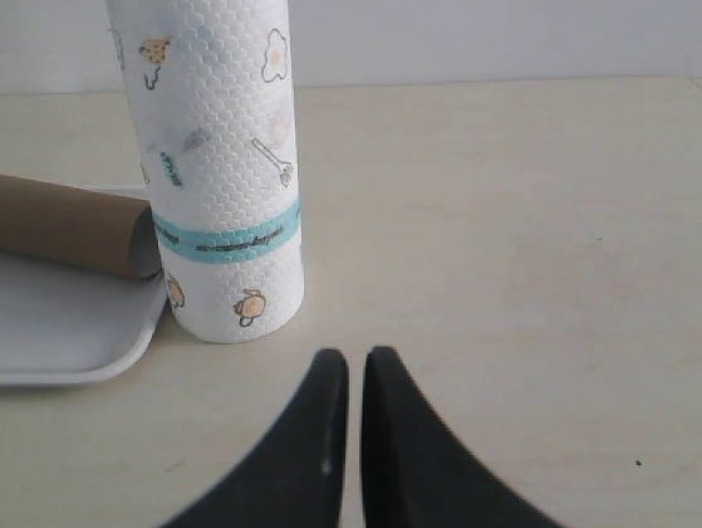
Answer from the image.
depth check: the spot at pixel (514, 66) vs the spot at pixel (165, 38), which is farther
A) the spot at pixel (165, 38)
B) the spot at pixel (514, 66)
B
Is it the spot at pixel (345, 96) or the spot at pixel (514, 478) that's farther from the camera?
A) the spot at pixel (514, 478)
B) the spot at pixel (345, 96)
B
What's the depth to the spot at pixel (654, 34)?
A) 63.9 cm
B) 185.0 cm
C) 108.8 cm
A
